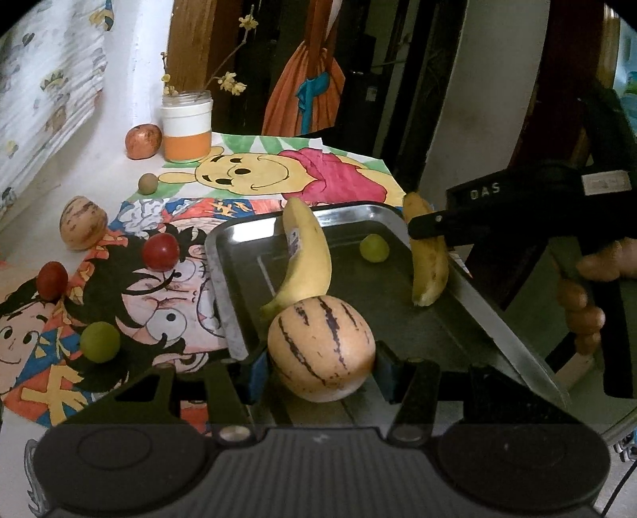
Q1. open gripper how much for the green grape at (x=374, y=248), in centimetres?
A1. approximately 2.7 centimetres

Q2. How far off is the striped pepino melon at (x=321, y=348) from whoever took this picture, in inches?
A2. approximately 4.6 inches

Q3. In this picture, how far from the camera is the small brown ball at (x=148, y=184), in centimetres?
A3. approximately 30.6 centimetres

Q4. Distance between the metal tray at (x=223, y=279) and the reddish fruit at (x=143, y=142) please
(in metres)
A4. approximately 0.354 metres

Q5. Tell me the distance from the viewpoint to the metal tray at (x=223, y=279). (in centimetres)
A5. approximately 21.0 centimetres

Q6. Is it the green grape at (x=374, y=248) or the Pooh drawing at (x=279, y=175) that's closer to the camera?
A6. the green grape

